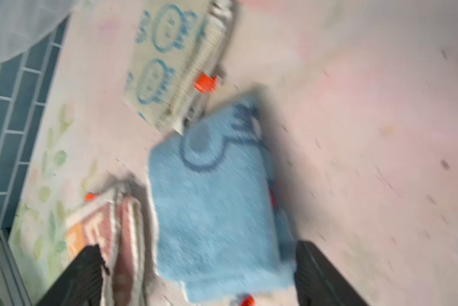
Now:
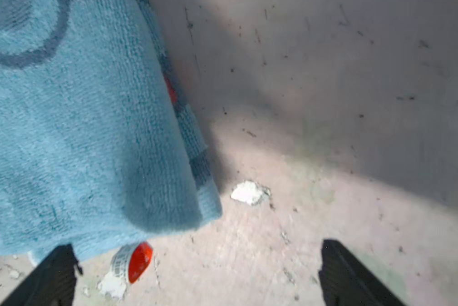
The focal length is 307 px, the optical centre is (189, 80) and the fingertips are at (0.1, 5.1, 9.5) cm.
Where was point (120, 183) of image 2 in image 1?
[240, 245]
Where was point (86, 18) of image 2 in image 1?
[233, 154]
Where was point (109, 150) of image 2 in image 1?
[236, 225]
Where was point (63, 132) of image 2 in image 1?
[214, 211]
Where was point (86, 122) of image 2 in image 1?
[226, 208]
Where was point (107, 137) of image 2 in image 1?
[236, 218]
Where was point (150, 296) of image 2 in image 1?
out of view
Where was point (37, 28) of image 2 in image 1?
[210, 154]
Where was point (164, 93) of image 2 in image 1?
[268, 200]
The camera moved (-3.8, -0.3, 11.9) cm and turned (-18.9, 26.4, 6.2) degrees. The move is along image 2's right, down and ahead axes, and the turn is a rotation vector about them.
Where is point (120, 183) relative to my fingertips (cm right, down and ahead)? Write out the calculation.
In image 1: (240, 245)
Lens distortion: small, but non-square pixels can throw off triangulation
Estimated depth ≈ 11.7 cm
Right of the camera ≈ -2.6 cm
Down from the camera ≈ 3.6 cm
Offset = (right, down, depth) - fingertips = (-2.6, 3.6, 11.7) - (0.1, 5.1, 9.5) = (-2.7, -1.5, 2.2) cm
If I closed now, would that point be between the fingertips? no
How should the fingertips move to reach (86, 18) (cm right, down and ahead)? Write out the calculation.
In image 1: (233, 154)
Lens distortion: small, but non-square pixels can throw off triangulation
Estimated depth ≈ 11.8 cm
Right of the camera ≈ -4.0 cm
Down from the camera ≈ -2.2 cm
Offset = (right, down, depth) - fingertips = (-4.0, -2.2, 11.8) - (0.1, 5.1, 9.5) = (-4.1, -7.3, 2.3) cm
If I closed now, would that point be between the fingertips? no
